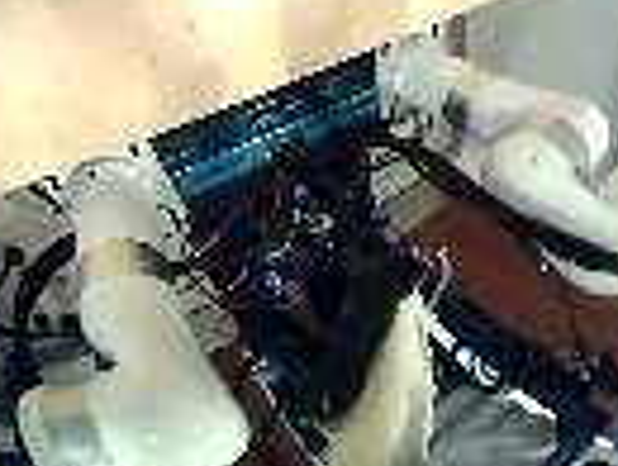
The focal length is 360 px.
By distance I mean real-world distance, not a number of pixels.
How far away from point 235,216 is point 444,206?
1.61 meters

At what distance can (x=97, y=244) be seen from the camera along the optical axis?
0.34 metres

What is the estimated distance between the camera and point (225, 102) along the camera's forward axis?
376mm

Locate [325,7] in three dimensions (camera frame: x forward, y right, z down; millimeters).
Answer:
(343, 11, -239)

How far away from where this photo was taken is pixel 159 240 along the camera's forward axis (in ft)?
1.31

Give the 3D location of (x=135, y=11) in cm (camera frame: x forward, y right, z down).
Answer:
(27.3, -16.6, -17.2)

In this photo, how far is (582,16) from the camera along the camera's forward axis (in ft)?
2.62

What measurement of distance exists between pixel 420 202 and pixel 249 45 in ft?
5.76

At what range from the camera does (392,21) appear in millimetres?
395

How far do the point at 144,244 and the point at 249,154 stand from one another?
198 millimetres

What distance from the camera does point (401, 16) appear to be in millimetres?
396

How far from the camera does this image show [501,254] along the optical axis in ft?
5.71

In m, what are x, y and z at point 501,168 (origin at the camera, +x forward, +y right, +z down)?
(0.311, 0.175, -0.046)

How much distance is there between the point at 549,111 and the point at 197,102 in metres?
0.38

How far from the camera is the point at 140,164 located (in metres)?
0.42

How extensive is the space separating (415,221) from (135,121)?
5.662 ft

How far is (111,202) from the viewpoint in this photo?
0.38m

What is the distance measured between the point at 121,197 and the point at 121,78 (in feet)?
0.43
